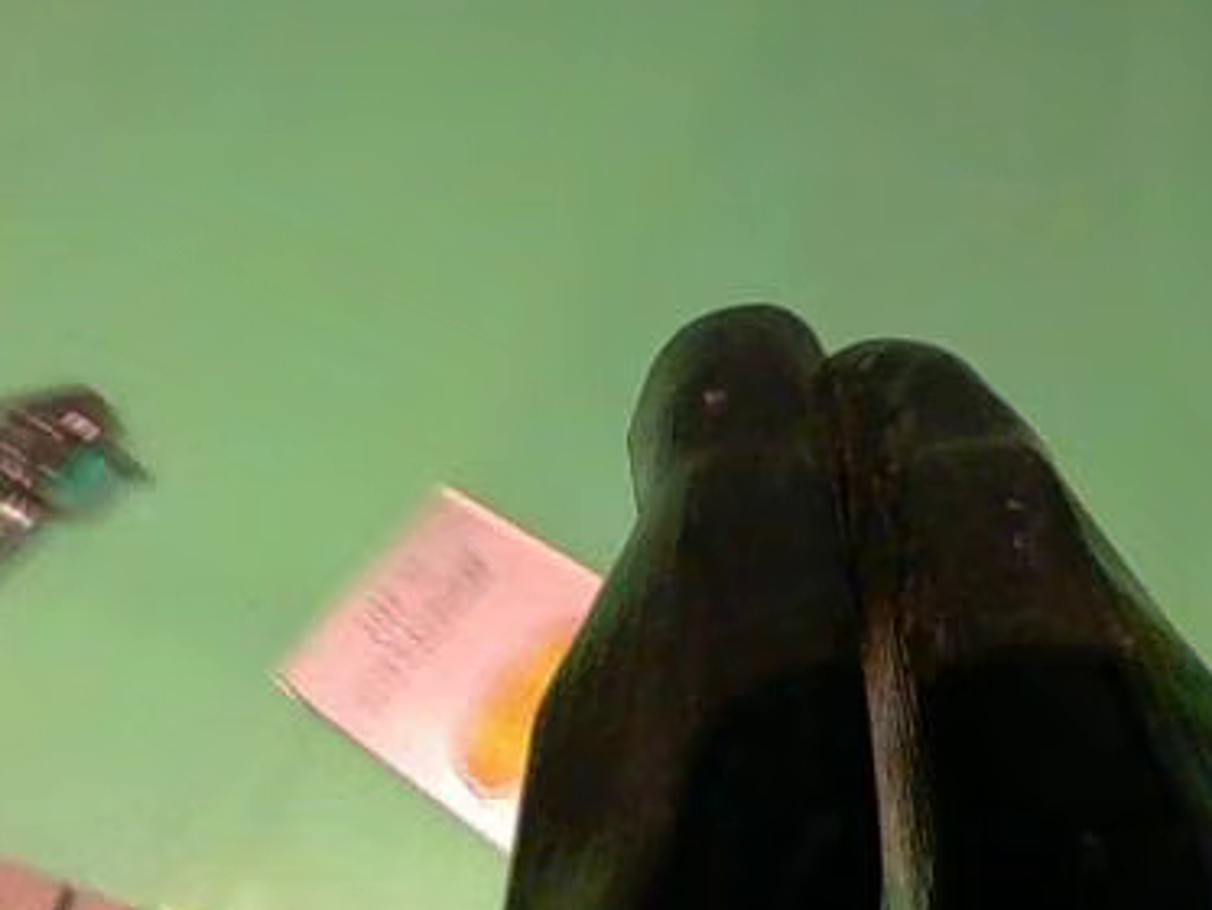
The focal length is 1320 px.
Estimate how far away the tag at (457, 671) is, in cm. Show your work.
Physical span: about 5.2 cm
Endpoints: (390, 763), (550, 546)
Apparent span = sqrt((550 - 390)^2 + (763 - 546)^2) = 270 px
Depth = focal length * physical span / apparent span = 1320 * 5.2 / 270 = 25.4 cm
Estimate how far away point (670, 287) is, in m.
0.32
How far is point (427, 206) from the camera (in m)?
0.33
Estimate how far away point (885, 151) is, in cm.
34.3
